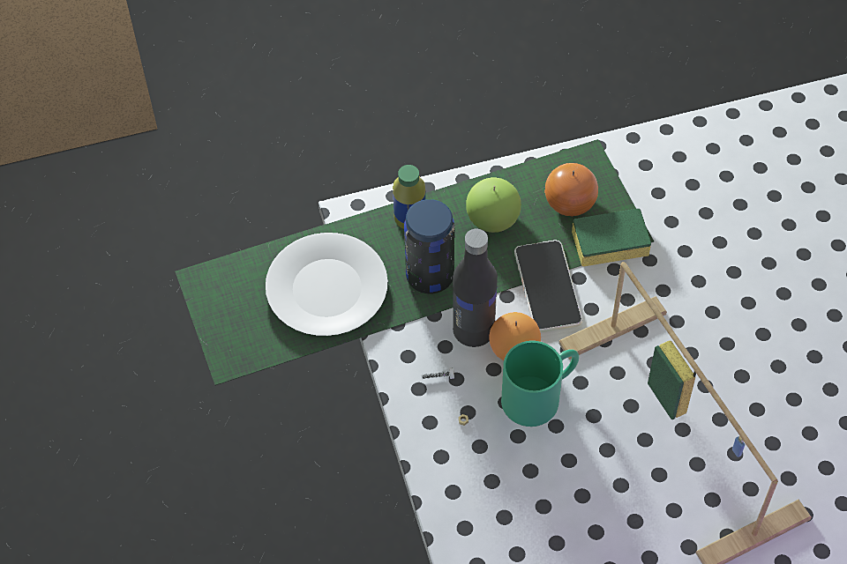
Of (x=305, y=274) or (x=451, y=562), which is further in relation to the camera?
(x=305, y=274)

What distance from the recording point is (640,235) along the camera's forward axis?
2.36 metres

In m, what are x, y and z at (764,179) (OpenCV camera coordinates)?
(0.515, -0.155, 2.455)

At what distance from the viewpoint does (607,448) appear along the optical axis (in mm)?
2214

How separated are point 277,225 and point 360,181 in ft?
0.67

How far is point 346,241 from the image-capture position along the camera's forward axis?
2.38m

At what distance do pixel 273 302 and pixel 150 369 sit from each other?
3.192 feet

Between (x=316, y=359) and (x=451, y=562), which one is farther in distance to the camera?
(x=316, y=359)

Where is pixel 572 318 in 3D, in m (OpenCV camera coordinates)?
(0.212, 0.052, 2.315)

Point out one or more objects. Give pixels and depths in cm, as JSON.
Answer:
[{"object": "sponge", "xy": [610, 237], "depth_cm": 236.0}, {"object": "plate", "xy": [326, 284], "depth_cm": 235.6}]

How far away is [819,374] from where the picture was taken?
7.455 feet

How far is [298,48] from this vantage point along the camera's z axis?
367.6cm

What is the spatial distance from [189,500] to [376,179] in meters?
0.82

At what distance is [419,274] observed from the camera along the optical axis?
230.6cm

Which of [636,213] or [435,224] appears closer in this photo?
[435,224]

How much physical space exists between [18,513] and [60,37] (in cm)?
94.1

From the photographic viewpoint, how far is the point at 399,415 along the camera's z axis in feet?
7.37

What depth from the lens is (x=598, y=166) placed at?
97.20 inches
